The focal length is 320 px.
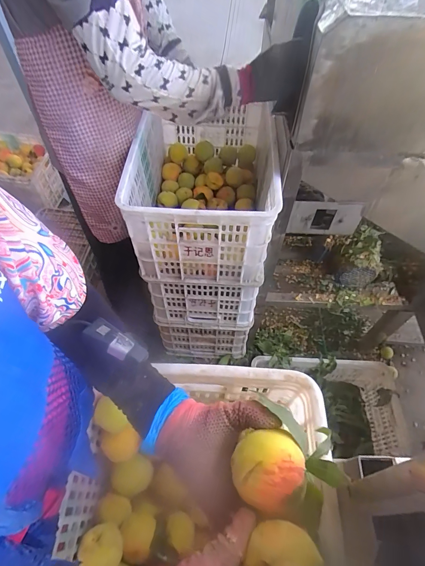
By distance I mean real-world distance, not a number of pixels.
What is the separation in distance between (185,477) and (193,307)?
690 mm

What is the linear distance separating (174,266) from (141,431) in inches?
20.62

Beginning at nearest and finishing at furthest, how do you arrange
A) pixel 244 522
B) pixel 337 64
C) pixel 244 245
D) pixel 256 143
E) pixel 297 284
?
1. pixel 244 522
2. pixel 337 64
3. pixel 244 245
4. pixel 256 143
5. pixel 297 284

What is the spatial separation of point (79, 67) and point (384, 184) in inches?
27.90

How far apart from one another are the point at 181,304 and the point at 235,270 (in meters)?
0.259

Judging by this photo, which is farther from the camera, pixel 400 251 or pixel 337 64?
pixel 400 251

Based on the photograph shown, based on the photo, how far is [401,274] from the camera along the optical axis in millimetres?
1167

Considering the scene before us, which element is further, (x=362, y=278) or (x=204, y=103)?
(x=362, y=278)

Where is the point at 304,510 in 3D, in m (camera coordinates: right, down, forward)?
(0.086, 0.214, 0.298)

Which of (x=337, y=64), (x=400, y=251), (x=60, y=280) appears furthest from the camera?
(x=400, y=251)

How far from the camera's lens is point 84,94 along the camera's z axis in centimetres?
67.5

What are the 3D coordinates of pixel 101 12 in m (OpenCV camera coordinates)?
(-0.170, -0.415, 0.486)

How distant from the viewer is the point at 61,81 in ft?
2.172

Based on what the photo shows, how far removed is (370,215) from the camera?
0.838 meters

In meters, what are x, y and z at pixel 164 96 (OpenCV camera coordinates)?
(-0.089, -0.346, 0.588)

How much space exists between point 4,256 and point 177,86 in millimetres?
491

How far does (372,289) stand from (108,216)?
104.6 cm

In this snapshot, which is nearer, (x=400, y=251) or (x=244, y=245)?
(x=244, y=245)

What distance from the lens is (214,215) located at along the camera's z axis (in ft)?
2.091

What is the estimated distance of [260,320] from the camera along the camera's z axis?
162.4cm

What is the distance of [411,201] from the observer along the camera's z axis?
848 millimetres

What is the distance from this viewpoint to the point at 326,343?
152.4 cm

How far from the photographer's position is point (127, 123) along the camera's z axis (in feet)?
2.418
